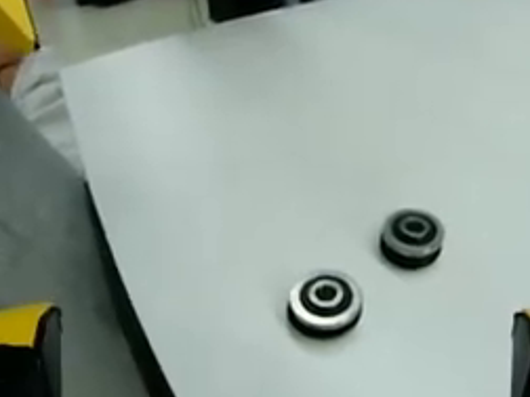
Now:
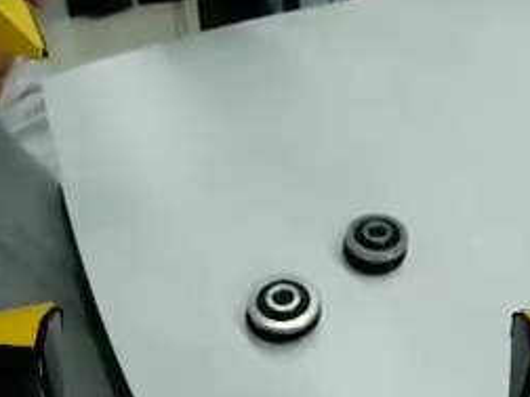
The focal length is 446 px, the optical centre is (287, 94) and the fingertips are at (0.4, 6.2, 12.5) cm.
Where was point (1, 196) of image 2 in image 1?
[18, 187]
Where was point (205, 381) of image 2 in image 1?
[249, 378]
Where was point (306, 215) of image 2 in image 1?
[336, 211]
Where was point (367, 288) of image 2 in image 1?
[405, 284]
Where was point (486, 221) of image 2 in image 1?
[514, 217]
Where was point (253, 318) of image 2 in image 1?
[296, 314]
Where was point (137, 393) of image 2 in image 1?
[176, 389]
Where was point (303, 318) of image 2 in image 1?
[346, 314]
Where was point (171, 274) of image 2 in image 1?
[207, 269]
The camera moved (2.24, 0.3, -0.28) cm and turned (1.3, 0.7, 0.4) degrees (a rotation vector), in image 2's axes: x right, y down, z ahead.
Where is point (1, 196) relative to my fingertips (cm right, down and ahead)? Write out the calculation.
Match in image 1: (18, 187)
Lens distortion: too large to triangulate
Depth by eye ~ 27.3 cm
Right of the camera ~ -21.1 cm
Down from the camera ~ 7.5 cm
From the fingertips = (right, down, depth) - fingertips = (-21.1, 7.5, 27.3) - (0.4, 6.2, 12.5) = (-21.5, 1.3, 14.8) cm
If I closed now, would that point be between the fingertips? no
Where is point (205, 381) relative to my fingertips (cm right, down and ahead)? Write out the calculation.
Match in image 1: (249, 378)
Lens distortion: too large to triangulate
Depth by eye ~ 20.4 cm
Right of the camera ~ -4.5 cm
Down from the camera ~ 15.7 cm
From the fingertips = (right, down, depth) - fingertips = (-4.5, 15.7, 20.4) - (0.4, 6.2, 12.5) = (-4.9, 9.5, 7.9) cm
If I closed now, would that point be between the fingertips? no
